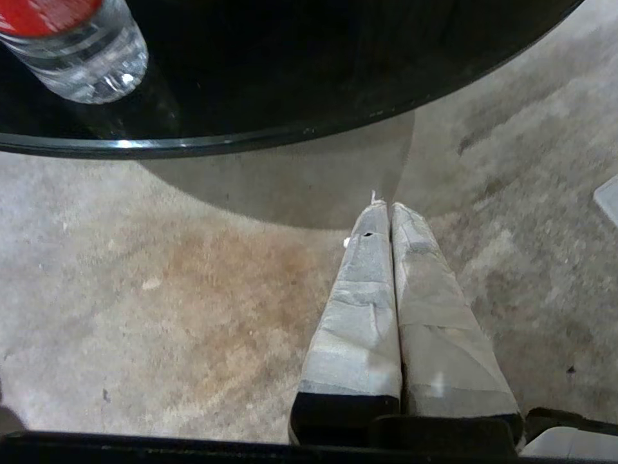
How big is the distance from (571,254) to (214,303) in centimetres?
61.4

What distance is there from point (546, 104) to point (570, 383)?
0.518 m

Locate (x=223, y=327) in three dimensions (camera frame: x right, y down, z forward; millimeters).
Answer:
(-133, 149, 664)

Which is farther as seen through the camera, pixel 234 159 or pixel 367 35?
pixel 234 159

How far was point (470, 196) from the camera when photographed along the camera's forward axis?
72.0 cm

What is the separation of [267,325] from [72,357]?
0.293 m

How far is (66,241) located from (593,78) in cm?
102.2

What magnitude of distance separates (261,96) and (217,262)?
1.484 feet

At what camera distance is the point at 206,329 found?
0.663 metres

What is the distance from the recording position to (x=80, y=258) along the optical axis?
69.9 centimetres

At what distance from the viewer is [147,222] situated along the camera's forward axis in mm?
715

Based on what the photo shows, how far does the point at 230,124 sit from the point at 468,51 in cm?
17.3

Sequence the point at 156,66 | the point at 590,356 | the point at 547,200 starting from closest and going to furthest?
the point at 156,66 < the point at 590,356 < the point at 547,200

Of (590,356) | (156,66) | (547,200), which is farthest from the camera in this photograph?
(547,200)

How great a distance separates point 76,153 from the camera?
274mm

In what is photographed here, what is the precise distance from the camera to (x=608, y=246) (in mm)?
690

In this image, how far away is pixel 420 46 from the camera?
0.289 metres

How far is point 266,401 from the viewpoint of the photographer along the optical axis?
631 millimetres

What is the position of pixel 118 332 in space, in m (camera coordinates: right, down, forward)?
(-0.291, 0.155, 0.665)

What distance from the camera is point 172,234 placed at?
709 millimetres

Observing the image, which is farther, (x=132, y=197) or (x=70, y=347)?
(x=132, y=197)

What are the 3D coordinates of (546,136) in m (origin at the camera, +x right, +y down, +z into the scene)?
(0.452, -0.182, 0.754)
